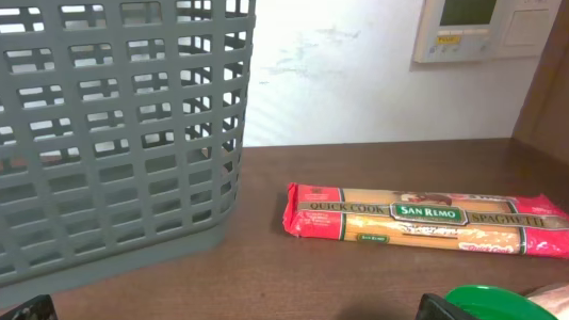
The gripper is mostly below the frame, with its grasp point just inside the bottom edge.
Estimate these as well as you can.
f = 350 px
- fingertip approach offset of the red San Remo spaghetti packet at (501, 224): 24 centimetres.
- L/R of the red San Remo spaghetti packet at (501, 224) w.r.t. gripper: Right.
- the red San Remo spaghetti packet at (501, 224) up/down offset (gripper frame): 12 centimetres down.
